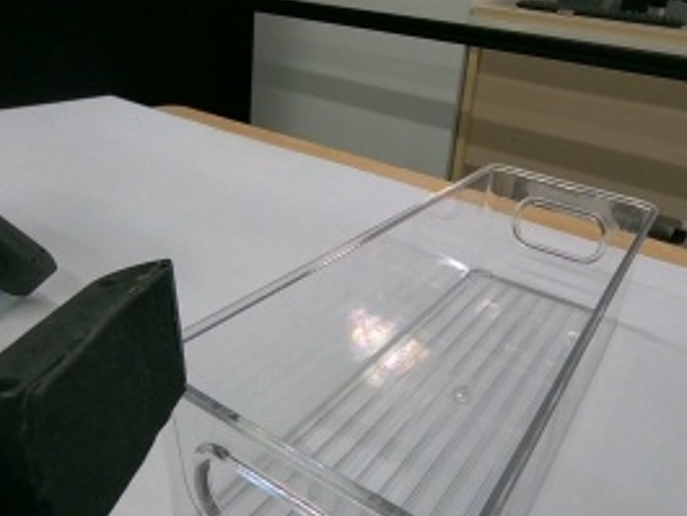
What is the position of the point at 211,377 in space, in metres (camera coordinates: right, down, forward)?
(-0.041, 0.037, 0.181)

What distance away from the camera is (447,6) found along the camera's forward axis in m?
1.39

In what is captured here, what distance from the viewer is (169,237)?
38.5cm

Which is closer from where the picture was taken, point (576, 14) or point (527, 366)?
point (527, 366)

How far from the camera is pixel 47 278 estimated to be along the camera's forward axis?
32.8 centimetres

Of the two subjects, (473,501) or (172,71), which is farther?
(172,71)

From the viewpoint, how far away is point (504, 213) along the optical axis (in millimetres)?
335

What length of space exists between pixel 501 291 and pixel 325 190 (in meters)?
0.20

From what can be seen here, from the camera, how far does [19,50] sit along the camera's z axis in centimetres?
125.5

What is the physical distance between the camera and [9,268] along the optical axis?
11.45 inches

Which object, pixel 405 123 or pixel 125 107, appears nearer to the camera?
pixel 125 107

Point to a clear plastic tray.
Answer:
(449,325)

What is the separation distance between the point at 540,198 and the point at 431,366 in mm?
118

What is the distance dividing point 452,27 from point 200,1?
732 mm

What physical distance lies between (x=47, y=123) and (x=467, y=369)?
1.740 ft

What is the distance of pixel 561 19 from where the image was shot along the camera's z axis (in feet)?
4.17

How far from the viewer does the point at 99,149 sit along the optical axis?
543 mm

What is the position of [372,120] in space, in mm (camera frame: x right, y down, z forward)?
(88, -409, 1666)
